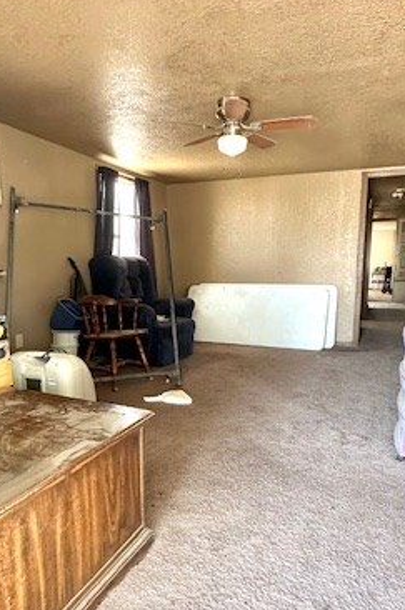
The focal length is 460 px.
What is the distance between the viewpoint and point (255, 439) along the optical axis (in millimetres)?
2820

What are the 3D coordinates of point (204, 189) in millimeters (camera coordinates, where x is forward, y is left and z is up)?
(6439, 13, 1562)

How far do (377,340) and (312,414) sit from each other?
3237 mm

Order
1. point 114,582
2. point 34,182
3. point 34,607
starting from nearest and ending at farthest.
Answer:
point 34,607, point 114,582, point 34,182

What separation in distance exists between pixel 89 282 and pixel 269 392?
2.13 metres

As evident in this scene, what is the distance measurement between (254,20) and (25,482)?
2070 millimetres

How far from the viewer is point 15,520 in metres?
1.07

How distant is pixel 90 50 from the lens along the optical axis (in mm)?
2320

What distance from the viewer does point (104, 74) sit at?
2641 mm

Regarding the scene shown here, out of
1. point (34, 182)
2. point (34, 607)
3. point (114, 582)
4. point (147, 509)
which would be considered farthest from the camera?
point (34, 182)

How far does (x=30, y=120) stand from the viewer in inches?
136

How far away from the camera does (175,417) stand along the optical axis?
10.3 ft

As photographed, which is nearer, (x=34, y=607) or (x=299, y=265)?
(x=34, y=607)

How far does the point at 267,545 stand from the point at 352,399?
214cm

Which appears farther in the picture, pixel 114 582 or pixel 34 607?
pixel 114 582

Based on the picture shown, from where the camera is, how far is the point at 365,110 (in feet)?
11.5

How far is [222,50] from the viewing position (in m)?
2.41

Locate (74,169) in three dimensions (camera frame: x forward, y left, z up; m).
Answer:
(4.42, 1.26, 1.30)

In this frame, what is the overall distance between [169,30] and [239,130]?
1.18 meters

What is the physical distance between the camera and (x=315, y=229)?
598 cm

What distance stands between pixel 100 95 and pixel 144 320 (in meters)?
1.93

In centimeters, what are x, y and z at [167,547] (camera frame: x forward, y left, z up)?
(173, 14, -94)

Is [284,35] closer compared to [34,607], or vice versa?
[34,607]
